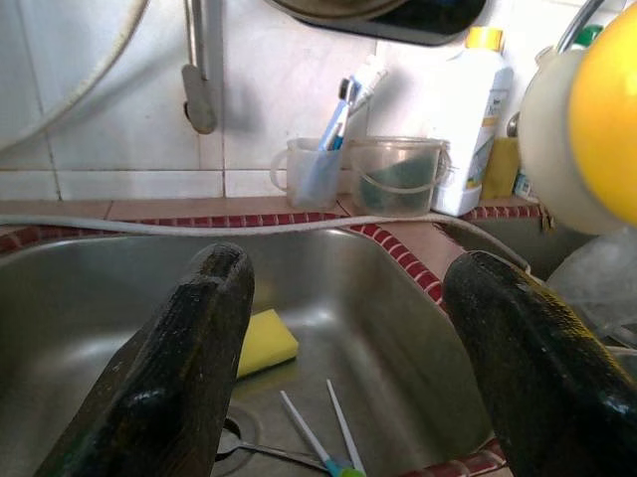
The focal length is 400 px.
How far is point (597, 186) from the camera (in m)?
0.176
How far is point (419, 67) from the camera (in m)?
0.540
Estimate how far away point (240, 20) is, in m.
0.449
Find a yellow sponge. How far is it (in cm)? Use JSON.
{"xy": [271, 345], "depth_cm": 47.3}
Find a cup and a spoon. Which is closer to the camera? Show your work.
Cup: pixel (313, 168), depth ≈ 48.7 cm
Spoon: pixel (231, 442), depth ≈ 38.4 cm
Depths: 38.4 < 48.7
Closer: spoon
